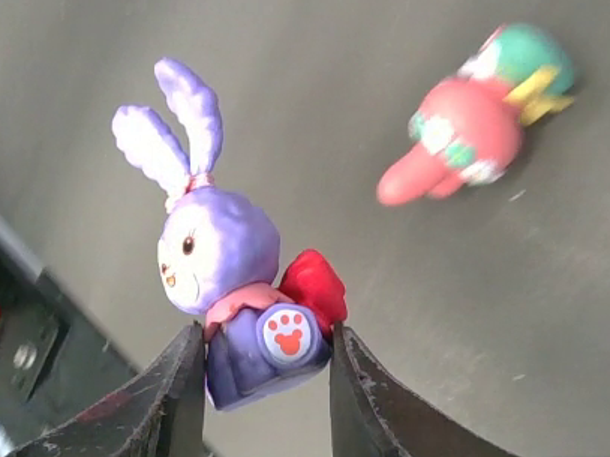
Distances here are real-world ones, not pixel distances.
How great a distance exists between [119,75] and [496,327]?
0.275m

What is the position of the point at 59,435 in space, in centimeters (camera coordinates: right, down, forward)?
(-3.5, 2.9, 8.0)

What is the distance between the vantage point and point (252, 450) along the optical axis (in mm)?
295

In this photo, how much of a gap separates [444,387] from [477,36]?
15.1 cm

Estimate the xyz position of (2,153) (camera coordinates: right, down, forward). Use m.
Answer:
(-0.227, -0.056, 0.435)

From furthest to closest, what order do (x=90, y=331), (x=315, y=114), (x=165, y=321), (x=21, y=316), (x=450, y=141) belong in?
(x=21, y=316) > (x=90, y=331) > (x=165, y=321) > (x=315, y=114) > (x=450, y=141)

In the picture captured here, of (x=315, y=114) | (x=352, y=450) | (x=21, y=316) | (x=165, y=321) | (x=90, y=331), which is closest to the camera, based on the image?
(x=352, y=450)

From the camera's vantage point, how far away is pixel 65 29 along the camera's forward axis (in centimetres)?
40.9

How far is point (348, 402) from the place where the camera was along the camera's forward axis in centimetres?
11.3

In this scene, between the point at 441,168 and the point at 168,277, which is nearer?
the point at 168,277

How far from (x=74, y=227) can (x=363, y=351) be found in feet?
1.017

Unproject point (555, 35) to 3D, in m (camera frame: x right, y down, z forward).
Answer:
(0.100, -0.077, 0.242)

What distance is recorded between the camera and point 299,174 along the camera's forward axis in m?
0.297

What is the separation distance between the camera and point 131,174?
0.361 m

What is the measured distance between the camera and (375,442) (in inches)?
3.24

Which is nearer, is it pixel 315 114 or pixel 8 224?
pixel 315 114

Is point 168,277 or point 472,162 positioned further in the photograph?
point 472,162

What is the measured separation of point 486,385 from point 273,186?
5.55 inches

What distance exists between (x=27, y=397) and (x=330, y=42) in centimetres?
30.0

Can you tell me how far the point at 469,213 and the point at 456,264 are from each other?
0.073 feet

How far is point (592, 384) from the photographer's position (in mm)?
220

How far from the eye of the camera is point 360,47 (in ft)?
0.940

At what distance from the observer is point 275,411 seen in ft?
0.953
